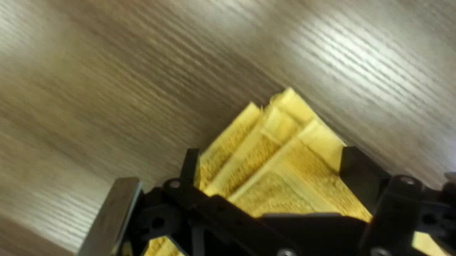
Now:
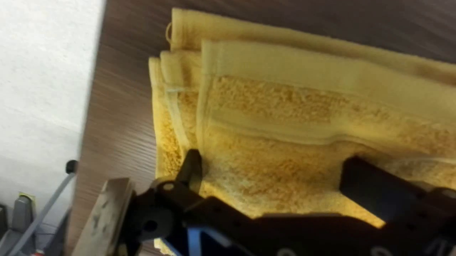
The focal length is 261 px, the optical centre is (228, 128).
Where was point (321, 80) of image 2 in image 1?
[193, 28]
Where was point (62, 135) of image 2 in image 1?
out of view
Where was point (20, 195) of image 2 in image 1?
out of view
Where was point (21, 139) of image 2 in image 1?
out of view
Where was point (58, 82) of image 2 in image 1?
out of view
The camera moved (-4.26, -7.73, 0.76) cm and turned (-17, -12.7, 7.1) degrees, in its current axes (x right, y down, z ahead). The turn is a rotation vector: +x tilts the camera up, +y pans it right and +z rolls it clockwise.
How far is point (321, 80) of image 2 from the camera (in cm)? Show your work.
Same point in image 1: (193, 28)
Lens distortion: small
With the camera's turn undone = (193, 28) rotated by (17, 12.7, -7.1) degrees = (231, -71)
Parallax in y = -71 − 80 = -151 px
Pixels from centre = -71 − 128 = -199 px
Depth = (focal length × move down − pixels from centre × move ahead) ÷ parallax = (261 × (-7.73) − (-199) × 0.76) ÷ (-151) = (-2017.53 − (-151.24)) ÷ (-151) = -1866.29 ÷ (-151) = 12.4 cm
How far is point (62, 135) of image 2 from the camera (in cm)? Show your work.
Same point in image 1: out of view, so can't triangulate
Estimated depth ≈ 111.2 cm
